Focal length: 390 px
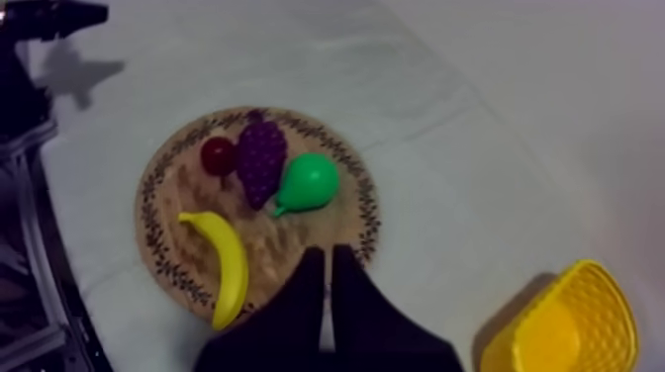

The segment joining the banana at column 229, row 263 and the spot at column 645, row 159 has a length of 0.61 m.
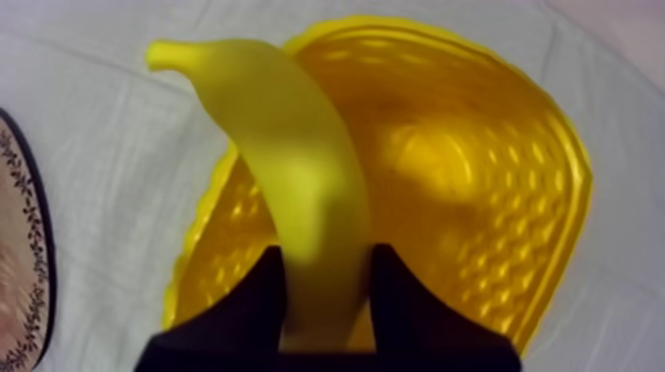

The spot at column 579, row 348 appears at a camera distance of 0.27 m.
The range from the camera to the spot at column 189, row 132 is 0.26 m.
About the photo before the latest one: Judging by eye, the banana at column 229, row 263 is 0.38 m from the camera.
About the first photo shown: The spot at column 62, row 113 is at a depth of 0.46 m.
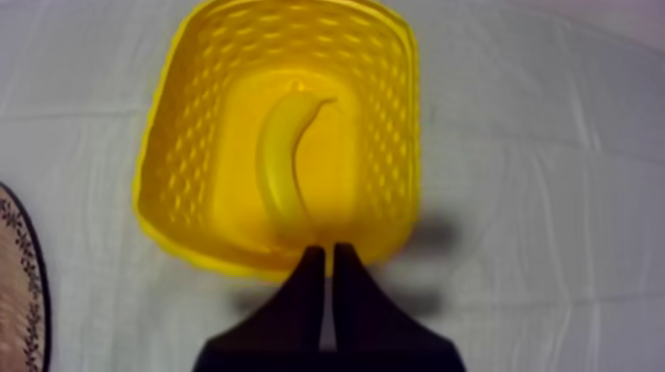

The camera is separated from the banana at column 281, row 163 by 0.33 m.
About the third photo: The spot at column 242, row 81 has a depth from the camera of 0.34 m.
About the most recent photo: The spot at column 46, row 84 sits 0.34 m from the camera.
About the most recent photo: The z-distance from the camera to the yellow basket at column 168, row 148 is 0.25 m.
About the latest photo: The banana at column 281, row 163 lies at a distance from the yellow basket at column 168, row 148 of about 0.10 m.
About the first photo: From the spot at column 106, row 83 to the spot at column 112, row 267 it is 0.29 m.
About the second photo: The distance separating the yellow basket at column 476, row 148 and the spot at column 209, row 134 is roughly 0.19 m.
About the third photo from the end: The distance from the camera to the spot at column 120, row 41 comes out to 0.54 m.
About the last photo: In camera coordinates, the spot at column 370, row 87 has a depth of 0.33 m.
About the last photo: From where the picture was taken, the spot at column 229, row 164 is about 0.33 m away.
